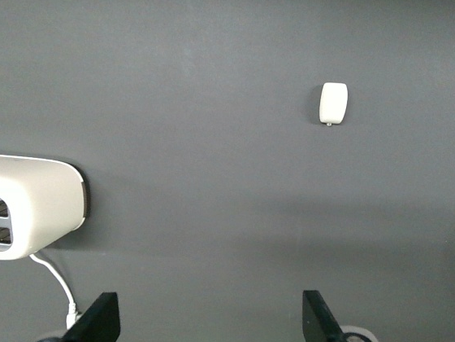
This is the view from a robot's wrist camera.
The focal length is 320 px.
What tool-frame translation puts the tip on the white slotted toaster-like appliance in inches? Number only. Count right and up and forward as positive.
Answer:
-11.1, 0.6, 10.8
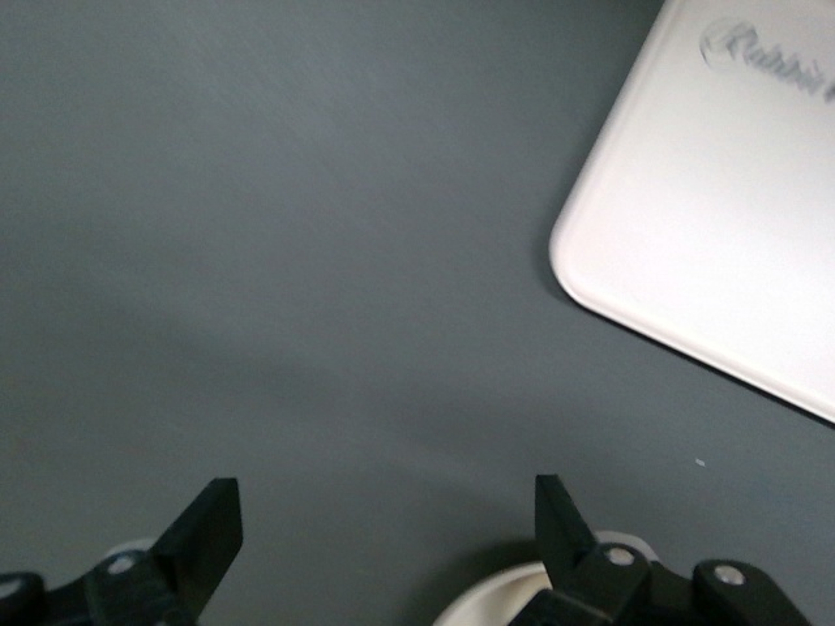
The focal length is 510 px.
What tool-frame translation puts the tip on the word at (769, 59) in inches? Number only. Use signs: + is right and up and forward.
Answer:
8.2, 7.9, 5.6
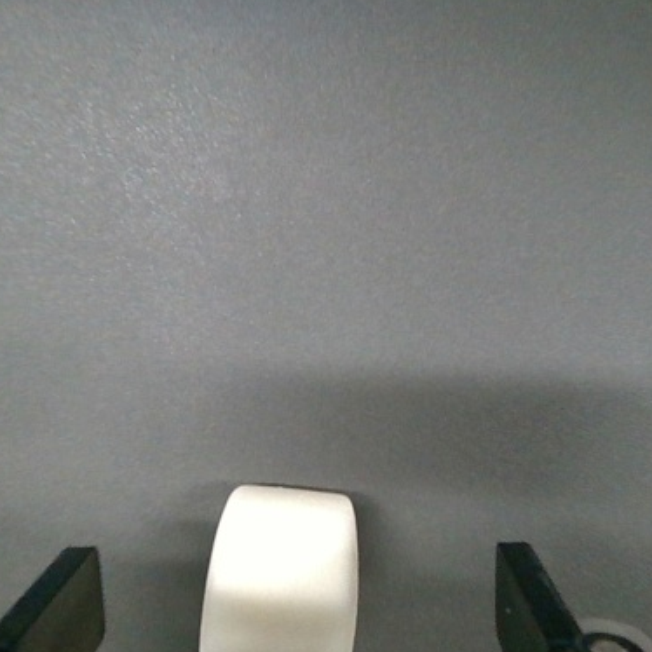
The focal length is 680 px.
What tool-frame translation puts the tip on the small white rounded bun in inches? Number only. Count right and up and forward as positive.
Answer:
-0.2, -0.4, -0.1
